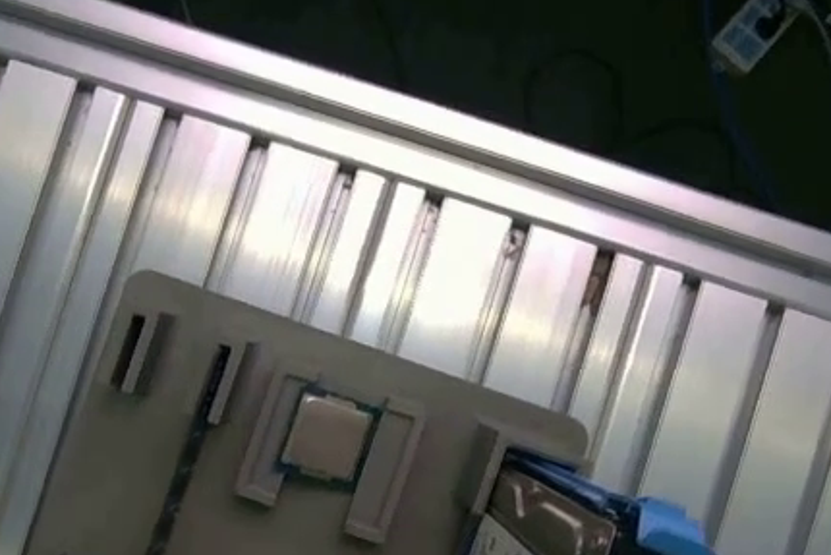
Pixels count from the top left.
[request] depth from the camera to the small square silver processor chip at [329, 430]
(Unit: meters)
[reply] 0.316
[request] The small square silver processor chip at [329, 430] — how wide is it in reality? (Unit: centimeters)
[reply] 3.2
